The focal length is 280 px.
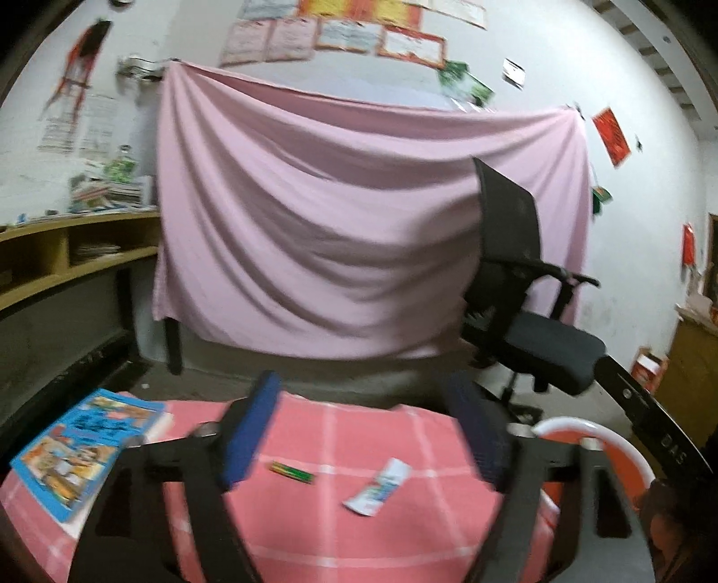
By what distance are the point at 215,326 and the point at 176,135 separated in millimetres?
733

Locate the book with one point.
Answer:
(85, 449)

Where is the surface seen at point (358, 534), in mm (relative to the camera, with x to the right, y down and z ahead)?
(-1, 182, 160)

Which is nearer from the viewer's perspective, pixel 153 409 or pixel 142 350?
pixel 153 409

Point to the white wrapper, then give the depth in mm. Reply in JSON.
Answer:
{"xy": [379, 487], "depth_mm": 212}

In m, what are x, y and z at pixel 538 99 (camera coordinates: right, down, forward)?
(0.837, -0.953, 0.819)

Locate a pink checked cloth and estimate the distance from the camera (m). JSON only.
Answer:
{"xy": [359, 529], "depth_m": 0.165}

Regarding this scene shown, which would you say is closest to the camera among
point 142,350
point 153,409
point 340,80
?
point 153,409

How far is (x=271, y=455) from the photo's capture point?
22.8 cm

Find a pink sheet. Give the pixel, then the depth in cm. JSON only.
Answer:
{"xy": [359, 233], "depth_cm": 88.9}

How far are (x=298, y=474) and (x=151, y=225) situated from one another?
97.0cm

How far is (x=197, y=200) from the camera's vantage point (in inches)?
31.25

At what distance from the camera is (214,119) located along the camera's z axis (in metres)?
0.718

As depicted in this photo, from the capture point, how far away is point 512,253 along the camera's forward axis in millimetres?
745

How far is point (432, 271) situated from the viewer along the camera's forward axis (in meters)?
0.979

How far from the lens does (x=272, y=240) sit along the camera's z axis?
0.877 meters

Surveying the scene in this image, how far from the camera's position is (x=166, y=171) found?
2.342 ft

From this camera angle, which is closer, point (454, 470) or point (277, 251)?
point (454, 470)

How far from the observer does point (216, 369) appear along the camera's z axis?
1071mm

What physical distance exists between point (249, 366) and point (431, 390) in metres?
0.808

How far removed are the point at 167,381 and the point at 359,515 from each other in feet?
3.845
